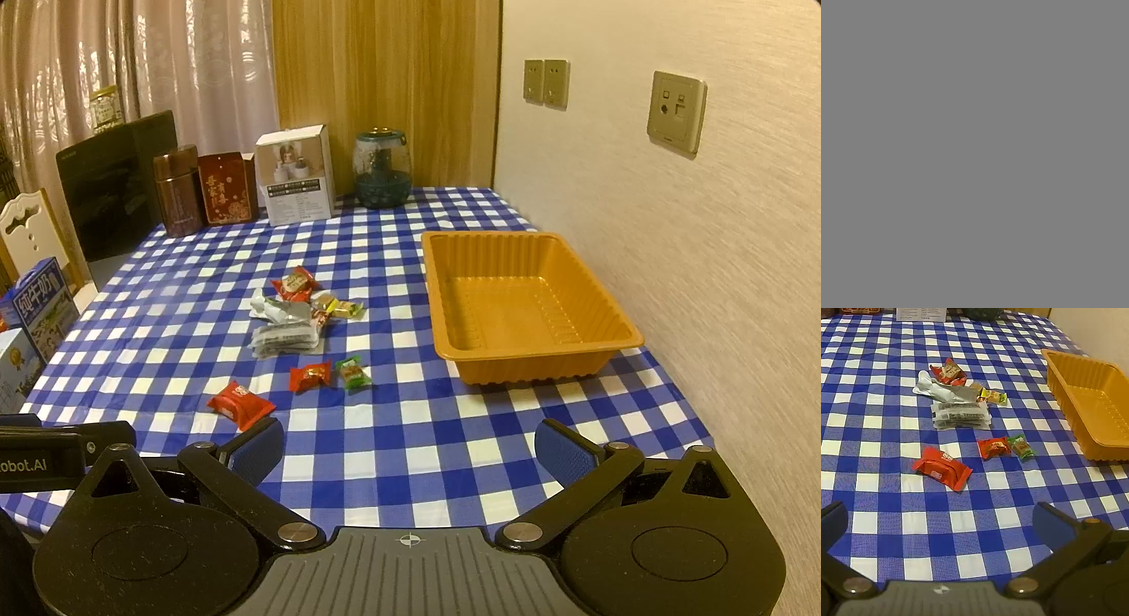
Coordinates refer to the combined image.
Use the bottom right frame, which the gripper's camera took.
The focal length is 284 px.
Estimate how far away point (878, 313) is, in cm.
70.7
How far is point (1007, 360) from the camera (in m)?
0.60
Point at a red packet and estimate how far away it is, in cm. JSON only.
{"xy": [943, 468], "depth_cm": 34.0}
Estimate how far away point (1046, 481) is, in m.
0.36
